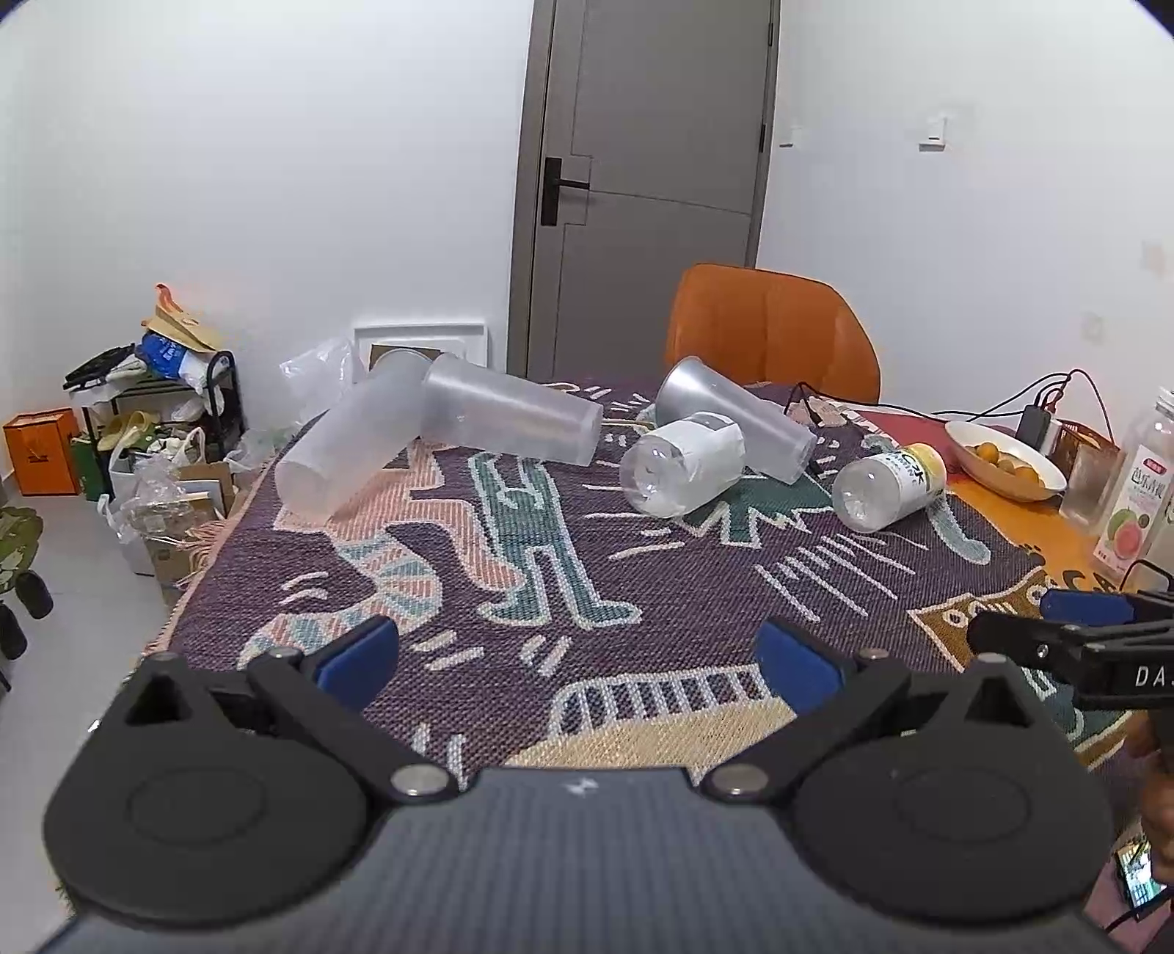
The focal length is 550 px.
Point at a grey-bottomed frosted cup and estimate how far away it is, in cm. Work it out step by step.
Position in the image: (483, 409)
Edge pixels: (424, 395), (601, 424)
Span in pixels = sqrt((601 - 424)^2 + (424 - 395)^2) = 179 px
True span: about 15.1 cm
Distance = focal length * true span / span in pixels = 550 * 15.1 / 179 = 46.4 cm
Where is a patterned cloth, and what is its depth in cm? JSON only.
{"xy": [569, 627], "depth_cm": 29.6}
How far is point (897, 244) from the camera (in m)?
1.072
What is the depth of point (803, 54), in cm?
122.7
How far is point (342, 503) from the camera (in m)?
0.372
